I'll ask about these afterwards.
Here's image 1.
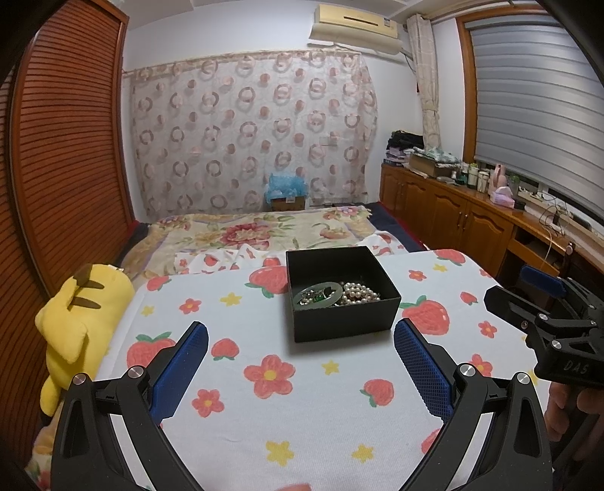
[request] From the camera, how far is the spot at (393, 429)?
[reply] around 6.5 in
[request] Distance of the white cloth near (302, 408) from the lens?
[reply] around 7.6 in
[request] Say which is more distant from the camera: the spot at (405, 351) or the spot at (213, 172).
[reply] the spot at (213, 172)
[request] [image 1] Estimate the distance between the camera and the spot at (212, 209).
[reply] around 80.5 in
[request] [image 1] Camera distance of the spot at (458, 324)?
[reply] around 10.7 in
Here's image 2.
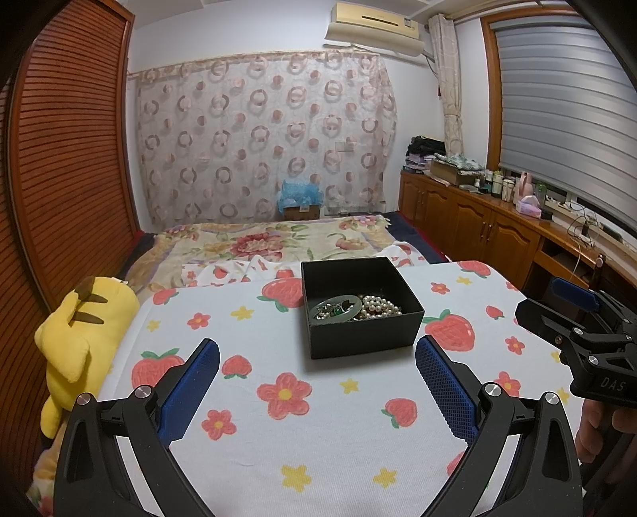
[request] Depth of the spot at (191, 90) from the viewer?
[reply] around 55.4 in
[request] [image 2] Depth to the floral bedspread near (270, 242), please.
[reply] around 47.7 in
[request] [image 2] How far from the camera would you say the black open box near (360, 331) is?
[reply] around 9.8 in
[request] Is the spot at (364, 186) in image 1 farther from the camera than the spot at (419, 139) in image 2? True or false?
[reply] true
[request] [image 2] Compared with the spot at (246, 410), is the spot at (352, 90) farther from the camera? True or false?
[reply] true
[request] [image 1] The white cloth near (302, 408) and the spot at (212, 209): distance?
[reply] around 83.4 in
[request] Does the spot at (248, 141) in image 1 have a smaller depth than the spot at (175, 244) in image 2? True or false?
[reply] false
